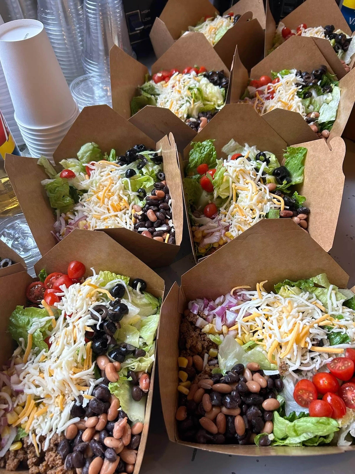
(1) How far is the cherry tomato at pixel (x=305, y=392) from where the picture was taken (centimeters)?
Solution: 42.9
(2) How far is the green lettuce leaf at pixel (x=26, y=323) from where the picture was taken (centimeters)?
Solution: 46.0
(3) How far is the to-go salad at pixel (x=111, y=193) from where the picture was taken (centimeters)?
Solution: 57.8
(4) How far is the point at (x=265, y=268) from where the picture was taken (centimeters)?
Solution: 50.0
